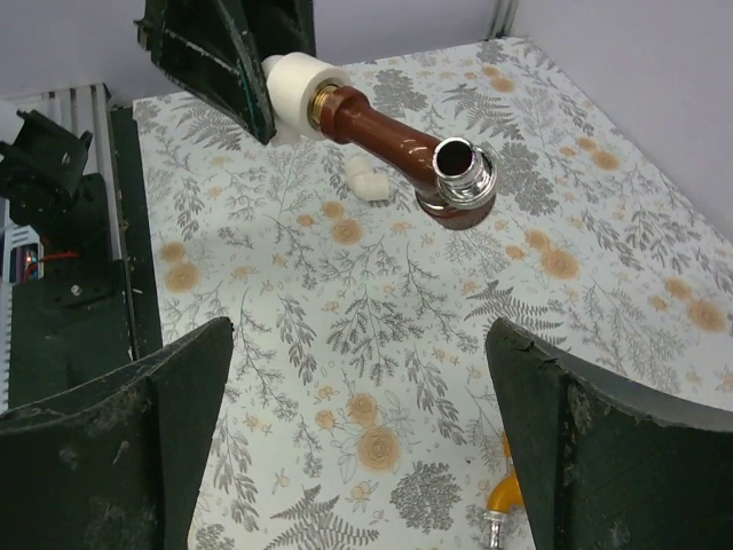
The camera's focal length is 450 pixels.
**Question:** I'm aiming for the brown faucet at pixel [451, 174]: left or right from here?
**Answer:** Right, I think.

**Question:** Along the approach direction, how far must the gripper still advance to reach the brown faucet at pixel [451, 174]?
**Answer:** I'd say 4.6 cm.

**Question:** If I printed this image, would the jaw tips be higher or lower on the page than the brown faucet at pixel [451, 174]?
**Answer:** In the image, the jaw tips appear lower than the brown faucet at pixel [451, 174].

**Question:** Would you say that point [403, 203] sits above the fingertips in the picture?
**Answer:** Yes.

